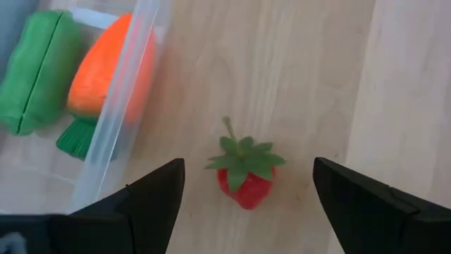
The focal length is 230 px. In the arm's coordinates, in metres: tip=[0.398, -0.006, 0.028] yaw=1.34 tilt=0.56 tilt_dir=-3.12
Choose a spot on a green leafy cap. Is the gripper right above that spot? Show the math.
Green leafy cap: pixel (246, 171)
Spot straight below the gripper: (249, 167)
Error right in the picture ~ -0.002 m
Error up in the picture ~ -0.001 m
Picture right, in the arm's axes = (cos(yaw), sin(yaw)) = (cos(1.34), sin(1.34)) = (0.229, 0.973)
Picture up, in the arm's axes = (-sin(yaw), cos(yaw)) = (-0.973, 0.229)
Move = error right * picture right + error up * picture up = -0.002 * (0.229, 0.973) + (-0.001) * (-0.973, 0.229) = (0.001, -0.002) m
Target = tip + move = (0.398, -0.006) + (0.001, -0.002) = (0.399, -0.008) m
Distance to move = sqrt(0.001**2 + (-0.002)**2) = 0.002 m
Lined up (within 0.02 m)? 0.002 < 0.02, so yes
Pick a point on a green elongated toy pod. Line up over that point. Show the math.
Green elongated toy pod: pixel (32, 67)
Spot straight below the gripper: (249, 167)
Error right in the picture ~ -0.133 m
Error up in the picture ~ 0.061 m
Picture right, in the arm's axes = (cos(yaw), sin(yaw)) = (cos(1.34), sin(1.34)) = (0.229, 0.973)
Picture up, in the arm's axes = (-sin(yaw), cos(yaw)) = (-0.973, 0.229)
Move = error right * picture right + error up * picture up = -0.133 * (0.229, 0.973) + 0.061 * (-0.973, 0.229) = (-0.090, -0.115) m
Target = tip + move = (0.398, -0.006) + (-0.090, -0.115) = (0.308, -0.121) m
Distance to move = sqrt((-0.090)**2 + (-0.115)**2) = 0.146 m
Lined up before the move (within 0.02 m)? 0.146 >= 0.02, so no
